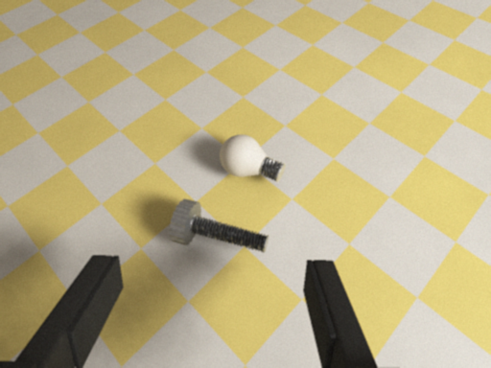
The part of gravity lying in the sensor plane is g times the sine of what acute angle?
31°.
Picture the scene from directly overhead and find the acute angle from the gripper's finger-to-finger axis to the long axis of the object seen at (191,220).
16°.
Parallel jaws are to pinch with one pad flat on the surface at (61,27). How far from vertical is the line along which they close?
0°.
